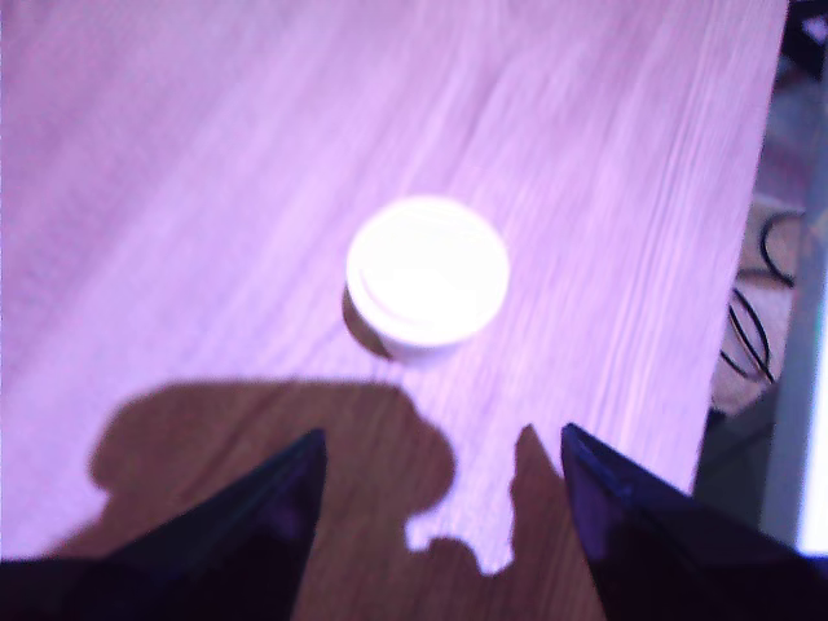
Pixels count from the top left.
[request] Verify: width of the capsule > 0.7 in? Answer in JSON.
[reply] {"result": true}
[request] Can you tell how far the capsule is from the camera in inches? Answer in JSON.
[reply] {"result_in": 5.2}
